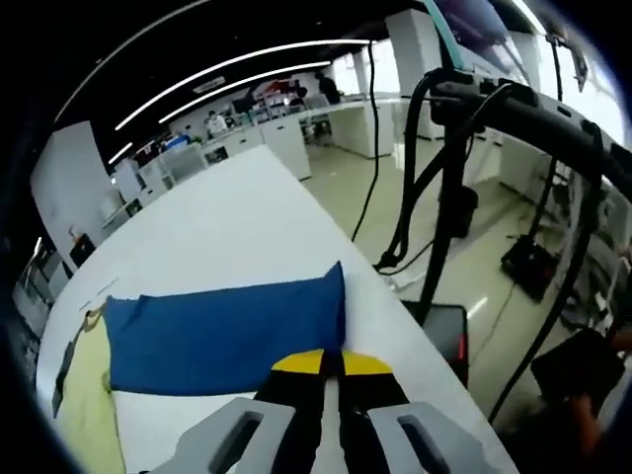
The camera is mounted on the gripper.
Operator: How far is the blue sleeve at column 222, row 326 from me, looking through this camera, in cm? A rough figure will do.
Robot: 15
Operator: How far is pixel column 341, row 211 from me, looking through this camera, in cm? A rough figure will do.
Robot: 167
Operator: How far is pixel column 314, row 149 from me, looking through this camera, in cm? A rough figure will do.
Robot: 310
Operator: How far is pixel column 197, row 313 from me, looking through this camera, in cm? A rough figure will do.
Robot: 16
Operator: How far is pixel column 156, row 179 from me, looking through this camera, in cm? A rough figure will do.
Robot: 156
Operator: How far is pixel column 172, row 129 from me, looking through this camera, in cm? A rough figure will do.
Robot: 360
